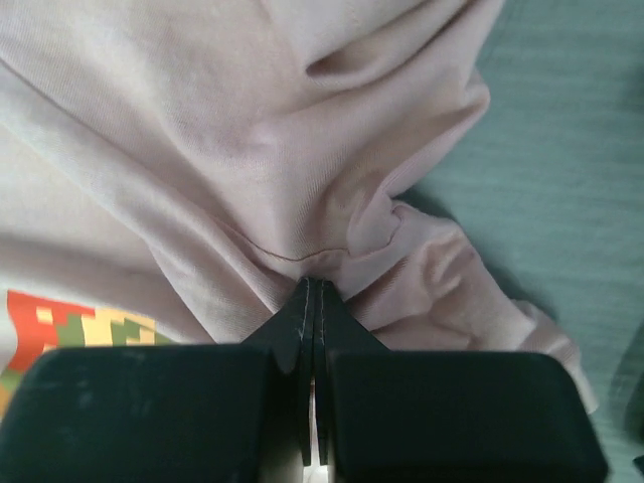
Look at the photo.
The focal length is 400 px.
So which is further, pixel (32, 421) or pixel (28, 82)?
Pixel (28, 82)

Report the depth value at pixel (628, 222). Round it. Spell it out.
Thirteen centimetres

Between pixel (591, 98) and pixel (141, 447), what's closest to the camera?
Pixel (141, 447)

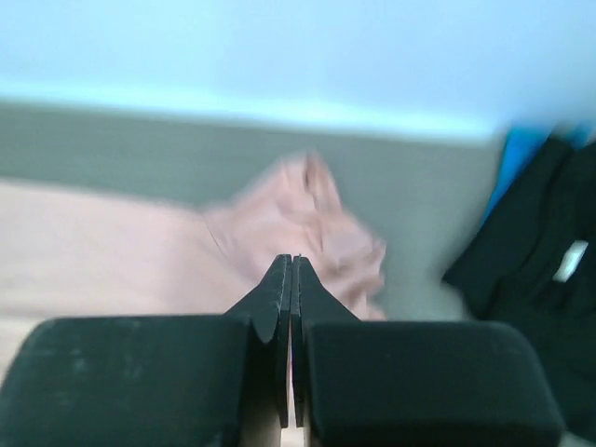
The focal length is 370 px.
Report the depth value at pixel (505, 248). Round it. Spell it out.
Thirty-four centimetres

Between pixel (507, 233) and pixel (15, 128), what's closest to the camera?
Pixel (507, 233)

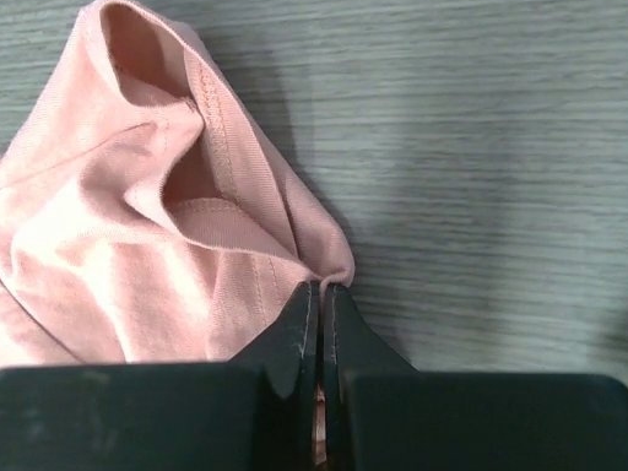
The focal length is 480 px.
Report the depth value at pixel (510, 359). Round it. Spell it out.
Fourteen centimetres

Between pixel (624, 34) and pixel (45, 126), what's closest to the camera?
Pixel (624, 34)

